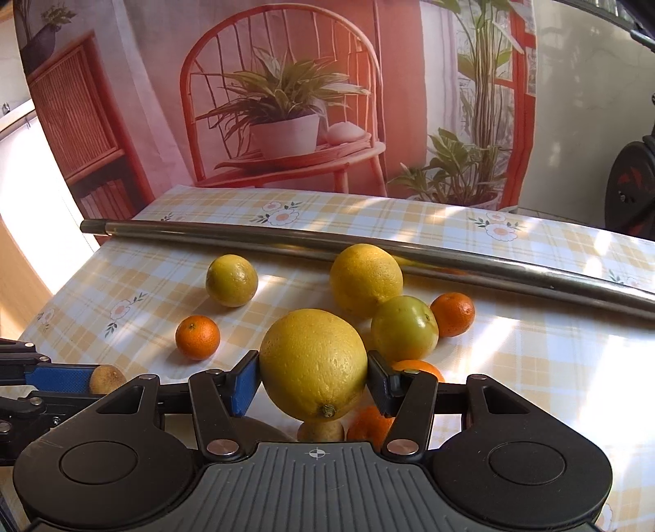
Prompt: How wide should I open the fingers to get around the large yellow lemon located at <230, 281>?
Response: 4.7 cm

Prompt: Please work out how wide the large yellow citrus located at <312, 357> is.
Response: 4.2 cm

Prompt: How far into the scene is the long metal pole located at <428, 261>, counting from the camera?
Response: 24.8 cm

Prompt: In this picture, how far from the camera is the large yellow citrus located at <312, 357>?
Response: 10.8 cm

